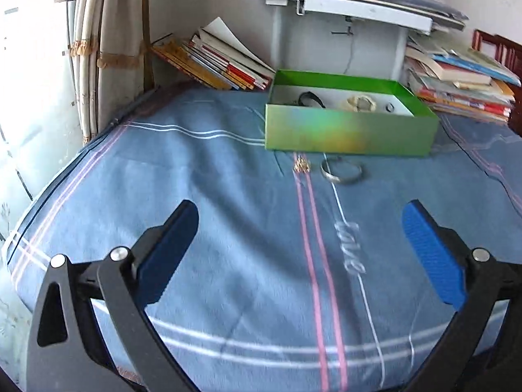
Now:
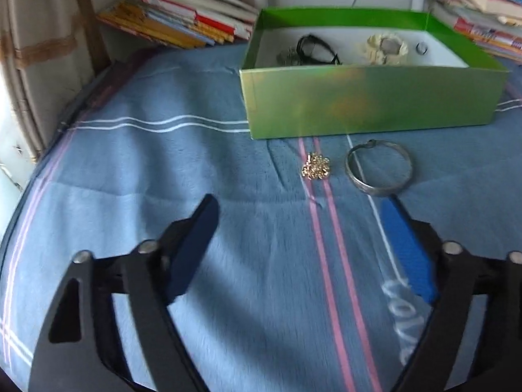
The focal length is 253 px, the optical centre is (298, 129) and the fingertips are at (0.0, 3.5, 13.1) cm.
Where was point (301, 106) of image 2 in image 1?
[298, 131]
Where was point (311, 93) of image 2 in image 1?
[305, 123]
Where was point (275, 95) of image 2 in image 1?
[284, 122]
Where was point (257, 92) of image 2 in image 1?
[275, 119]
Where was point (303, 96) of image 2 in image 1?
[300, 124]
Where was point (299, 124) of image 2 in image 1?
[297, 143]
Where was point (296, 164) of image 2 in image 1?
[291, 165]
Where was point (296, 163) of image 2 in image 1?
[291, 164]
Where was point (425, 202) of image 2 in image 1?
[368, 191]
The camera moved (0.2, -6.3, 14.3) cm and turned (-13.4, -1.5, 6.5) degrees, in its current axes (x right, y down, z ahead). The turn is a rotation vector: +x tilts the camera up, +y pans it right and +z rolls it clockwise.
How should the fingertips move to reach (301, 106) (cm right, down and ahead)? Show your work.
Same point in image 1: (298, 131)
Lens distortion: small
Corrected for the turn = (298, 131) rotated by (13.4, 1.5, -6.5) degrees = (302, 71)
Parallax in y = 71 − 106 = -35 px
Pixels from centre = 71 − 129 = -58 px
Depth = (focal length × move down − pixels from centre × move ahead) ÷ parallax = (253 × (-6.3) − (-58) × 14.3) ÷ (-35) = (-1593.9 − (-829.4)) ÷ (-35) = -764.5 ÷ (-35) = 21.8 cm
Right of the camera = (x − centre x) × depth ÷ focal length = (301 − 298) × 21.8 ÷ 253 = 0.3 cm
Down from the camera = (y − centre y) × depth ÷ focal length = (106 − 129) × 21.8 ÷ 253 = -2.0 cm
Offset = (right, down, depth) − fingertips = (0.3, -2.0, 21.8) − (0.0, 3.5, 13.1) = (0.3, -5.5, 8.7) cm
If I closed now, would that point be between the fingertips? no
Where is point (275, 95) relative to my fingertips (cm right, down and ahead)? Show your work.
Same point in image 1: (284, 122)
Lens distortion: small
Corrected for the turn = (284, 122) rotated by (13.4, 1.5, -6.5) degrees = (286, 63)
Parallax in y = 63 − 95 = -32 px
Pixels from centre = 63 − 129 = -66 px
Depth = (focal length × move down − pixels from centre × move ahead) ÷ parallax = (253 × (-6.3) − (-66) × 14.3) ÷ (-32) = (-1593.9 − (-943.8)) ÷ (-32) = -650.1 ÷ (-32) = 20.3 cm
Right of the camera = (x − centre x) × depth ÷ focal length = (275 − 298) × 20.3 ÷ 253 = -1.8 cm
Down from the camera = (y − centre y) × depth ÷ focal length = (95 − 129) × 20.3 ÷ 253 = -2.7 cm
Offset = (right, down, depth) − fingertips = (-1.8, -2.7, 20.3) − (0.0, 3.5, 13.1) = (-1.8, -6.2, 7.2) cm
If I closed now, would that point be between the fingertips? no
